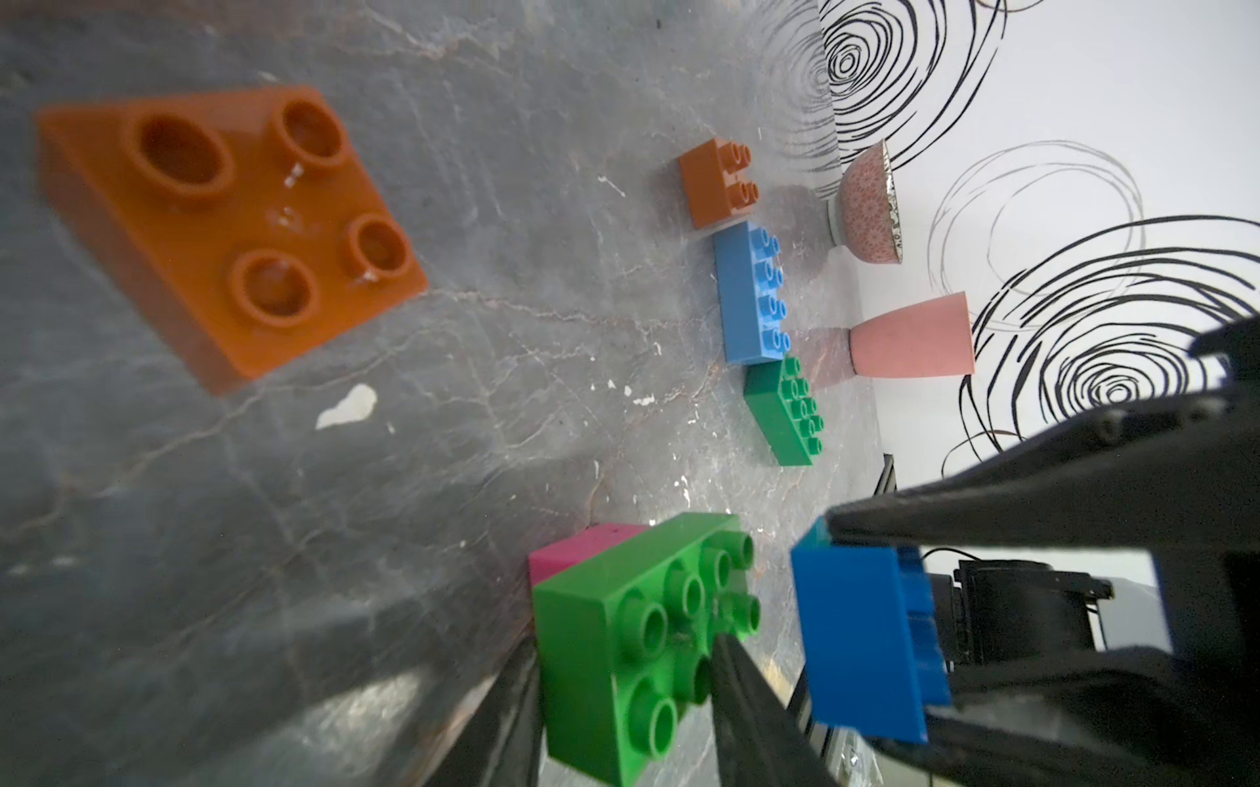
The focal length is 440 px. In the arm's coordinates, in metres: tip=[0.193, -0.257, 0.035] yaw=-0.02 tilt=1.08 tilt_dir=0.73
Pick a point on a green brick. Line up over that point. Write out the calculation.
Green brick: at (599, 599)
Spot straight below the gripper: (625, 647)
Error right in the image ≈ -0.018 m
Error up in the image ≈ 0.015 m
Image right, in the arm's axes = (cos(yaw), sin(yaw)) = (cos(-0.02), sin(-0.02)) = (1.000, -0.020)
Image up, in the arm's axes = (-sin(yaw), cos(yaw)) = (0.020, 1.000)
Move = error right × image right + error up × image up = -0.018 × (1.000, -0.020) + 0.015 × (0.020, 1.000) = (-0.018, 0.015) m
Target = tip + move = (0.193, -0.257) + (-0.018, 0.015) = (0.175, -0.242) m
Length of the move = √((-0.018)² + 0.015²) = 0.023 m
Lined up already (within 0.02 m)? 0.023 ≥ 0.02, so no
